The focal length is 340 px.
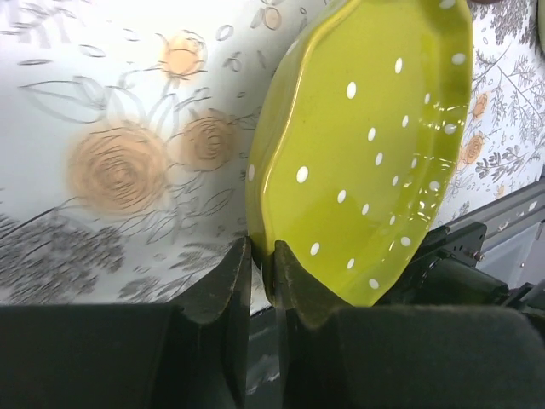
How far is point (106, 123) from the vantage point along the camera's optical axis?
0.431 feet

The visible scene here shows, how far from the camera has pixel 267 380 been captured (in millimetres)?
251

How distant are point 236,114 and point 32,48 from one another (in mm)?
82

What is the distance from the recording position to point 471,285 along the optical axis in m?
0.281

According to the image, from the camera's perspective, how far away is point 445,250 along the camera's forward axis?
1.041 ft

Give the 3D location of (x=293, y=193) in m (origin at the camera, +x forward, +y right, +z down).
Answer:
(0.151, 0.012, -0.006)

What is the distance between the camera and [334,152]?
163 millimetres

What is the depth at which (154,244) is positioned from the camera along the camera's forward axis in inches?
6.34

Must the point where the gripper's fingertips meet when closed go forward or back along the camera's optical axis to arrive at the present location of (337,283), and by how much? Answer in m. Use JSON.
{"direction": "forward", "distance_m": 0.067}

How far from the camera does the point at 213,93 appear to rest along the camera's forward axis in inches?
5.94

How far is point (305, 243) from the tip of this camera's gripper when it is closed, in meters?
0.032

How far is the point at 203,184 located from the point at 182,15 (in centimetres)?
7.3

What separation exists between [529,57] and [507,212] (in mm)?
187

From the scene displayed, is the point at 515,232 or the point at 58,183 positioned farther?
the point at 515,232

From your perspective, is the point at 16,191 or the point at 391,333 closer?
the point at 391,333

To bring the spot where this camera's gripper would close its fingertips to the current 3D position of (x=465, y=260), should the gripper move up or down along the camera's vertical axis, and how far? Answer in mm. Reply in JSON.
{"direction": "down", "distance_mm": 40}

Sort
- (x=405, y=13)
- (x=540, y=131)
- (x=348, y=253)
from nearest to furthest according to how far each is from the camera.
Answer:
(x=405, y=13)
(x=348, y=253)
(x=540, y=131)

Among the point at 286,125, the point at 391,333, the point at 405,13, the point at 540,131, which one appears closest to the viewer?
the point at 391,333

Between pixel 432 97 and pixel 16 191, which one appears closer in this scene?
pixel 16 191

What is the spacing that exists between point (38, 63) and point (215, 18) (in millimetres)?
69

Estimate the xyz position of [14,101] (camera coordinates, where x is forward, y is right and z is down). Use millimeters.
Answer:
(113, -86, -36)

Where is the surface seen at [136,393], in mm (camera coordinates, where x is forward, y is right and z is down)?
(29, -11, 16)

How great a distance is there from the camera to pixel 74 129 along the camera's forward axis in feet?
0.413

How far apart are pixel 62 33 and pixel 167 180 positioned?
0.067m

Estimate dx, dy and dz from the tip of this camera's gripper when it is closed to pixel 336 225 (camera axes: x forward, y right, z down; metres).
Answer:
(0.041, 0.042, -0.008)

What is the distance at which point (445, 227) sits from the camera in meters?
0.323

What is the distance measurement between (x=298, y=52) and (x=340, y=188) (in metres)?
0.082
